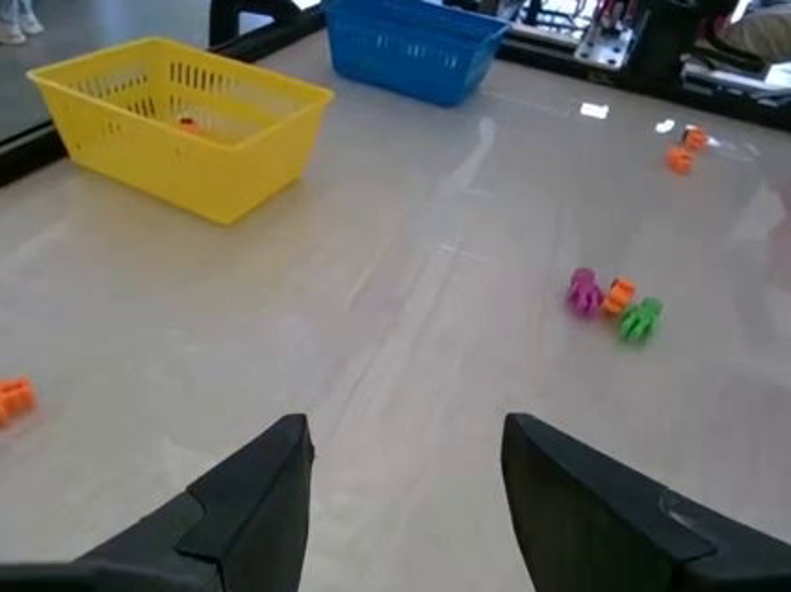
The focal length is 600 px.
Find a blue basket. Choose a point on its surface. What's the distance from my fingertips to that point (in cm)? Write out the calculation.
Where the fingertips would meet: pixel (406, 444), depth ≈ 11.0 cm
Blue basket: pixel (413, 47), depth ≈ 53.3 cm
Ahead = object depth - fingertip depth = 53.3 - 11.0 = 42.3 cm
Right of the fingertips ≈ 4.5 cm
Down from the fingertips ≈ -28.0 cm
Straight-line distance = √(ahead² + right² + down²) = √(42.3² + 4.5² + (-28.0)²) = 50.9 cm
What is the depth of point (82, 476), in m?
0.225
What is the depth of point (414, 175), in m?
0.455
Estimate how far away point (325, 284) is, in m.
0.340
